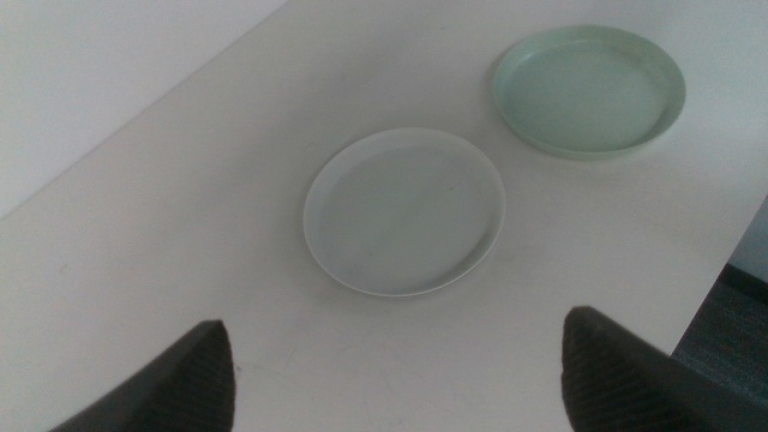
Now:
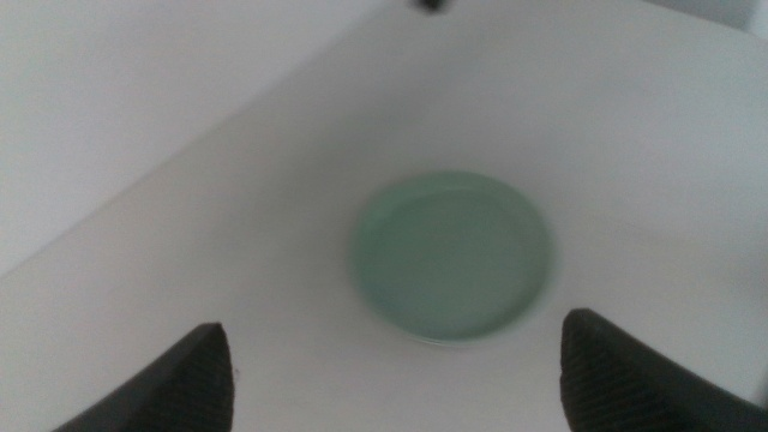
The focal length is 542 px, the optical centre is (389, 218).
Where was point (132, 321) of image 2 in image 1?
[81, 306]
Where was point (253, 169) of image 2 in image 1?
[198, 146]
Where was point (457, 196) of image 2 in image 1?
[404, 160]
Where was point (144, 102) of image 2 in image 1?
[77, 82]
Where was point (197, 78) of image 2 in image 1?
[131, 55]
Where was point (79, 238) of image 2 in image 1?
[21, 226]
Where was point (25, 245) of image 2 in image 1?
out of view
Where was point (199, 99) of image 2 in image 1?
[135, 76]
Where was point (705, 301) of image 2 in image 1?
[641, 246]
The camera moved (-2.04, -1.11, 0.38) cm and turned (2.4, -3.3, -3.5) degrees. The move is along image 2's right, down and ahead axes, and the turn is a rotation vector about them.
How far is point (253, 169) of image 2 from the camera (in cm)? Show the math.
Match in image 1: (198, 146)
Lens distortion: small
Without the rotation = (198, 146) rotated by (-2.4, 3.3, 3.5) degrees = (237, 160)
Parallax in x = 237 - 253 = -16 px
Pixels from centre = 237 - 389 = -152 px
Depth = (focal length × move right - pixels from centre × move ahead) / parallax = (542 × (-2.04) - (-152) × 0.38) / (-16) = (-1105.68 - (-57.76)) / (-16) = -1047.92 / (-16) = 65.5 cm
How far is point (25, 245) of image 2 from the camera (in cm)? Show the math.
Match in image 1: out of view, so can't triangulate
Depth by eye ≈ 61.0 cm
